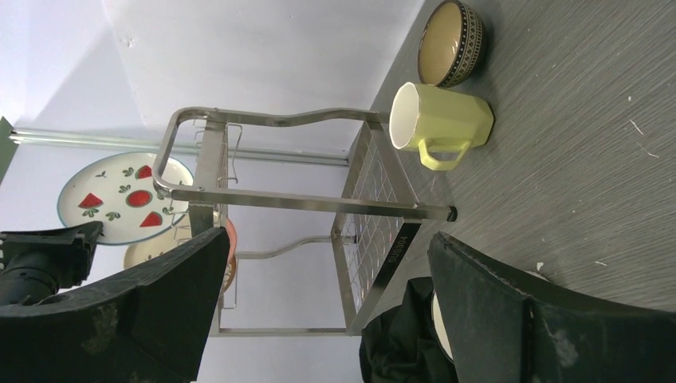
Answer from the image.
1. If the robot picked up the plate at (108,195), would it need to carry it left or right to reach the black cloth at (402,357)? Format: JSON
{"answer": "right"}
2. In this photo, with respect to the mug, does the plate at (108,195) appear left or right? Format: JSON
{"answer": "left"}
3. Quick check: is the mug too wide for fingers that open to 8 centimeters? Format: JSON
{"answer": true}
